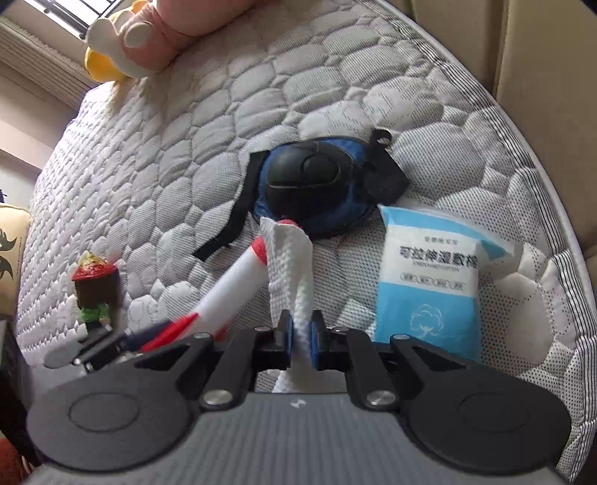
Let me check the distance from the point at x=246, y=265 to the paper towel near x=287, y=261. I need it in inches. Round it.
2 inches

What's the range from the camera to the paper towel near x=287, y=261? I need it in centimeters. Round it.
14 centimeters

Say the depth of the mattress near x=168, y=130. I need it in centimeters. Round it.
38 centimeters

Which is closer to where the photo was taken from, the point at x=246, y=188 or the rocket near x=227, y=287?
the rocket near x=227, y=287

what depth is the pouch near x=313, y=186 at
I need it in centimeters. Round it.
20 centimeters

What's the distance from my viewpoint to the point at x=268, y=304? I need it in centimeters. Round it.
22 centimeters

